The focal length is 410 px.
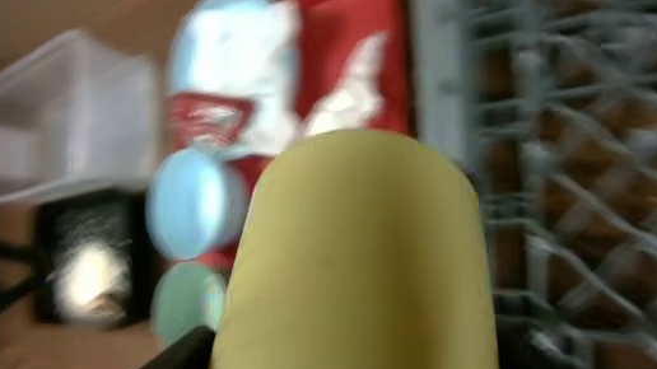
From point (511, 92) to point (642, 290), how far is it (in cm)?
16.8

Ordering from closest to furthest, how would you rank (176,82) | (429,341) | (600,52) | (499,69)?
1. (429,341)
2. (600,52)
3. (499,69)
4. (176,82)

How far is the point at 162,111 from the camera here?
0.573m

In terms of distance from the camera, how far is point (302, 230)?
89 mm

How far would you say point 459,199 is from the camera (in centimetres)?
9.8

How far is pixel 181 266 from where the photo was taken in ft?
1.461

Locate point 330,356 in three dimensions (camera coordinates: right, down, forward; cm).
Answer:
(0.0, 3.0, 7.0)

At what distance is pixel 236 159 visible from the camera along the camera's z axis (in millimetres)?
463

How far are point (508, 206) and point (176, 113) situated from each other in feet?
1.194

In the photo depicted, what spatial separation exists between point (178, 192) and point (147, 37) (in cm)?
26.1

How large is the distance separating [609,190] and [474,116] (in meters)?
0.108

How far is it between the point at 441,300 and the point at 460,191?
3.2 cm

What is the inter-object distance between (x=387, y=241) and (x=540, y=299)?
26.2 cm

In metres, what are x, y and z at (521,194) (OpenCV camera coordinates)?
(0.145, 0.007, 0.301)

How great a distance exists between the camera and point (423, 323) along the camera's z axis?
0.075 m

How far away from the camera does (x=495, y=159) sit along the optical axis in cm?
32.0

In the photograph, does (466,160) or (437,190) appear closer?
(437,190)

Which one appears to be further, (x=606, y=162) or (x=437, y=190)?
(x=606, y=162)

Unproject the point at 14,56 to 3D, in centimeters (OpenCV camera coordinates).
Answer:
(-59.5, -24.3, 82.2)

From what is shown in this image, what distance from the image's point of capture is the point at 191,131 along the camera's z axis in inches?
18.09

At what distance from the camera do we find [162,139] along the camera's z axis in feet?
1.853

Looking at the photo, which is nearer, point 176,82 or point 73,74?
point 176,82

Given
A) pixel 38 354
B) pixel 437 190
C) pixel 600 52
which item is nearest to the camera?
pixel 437 190
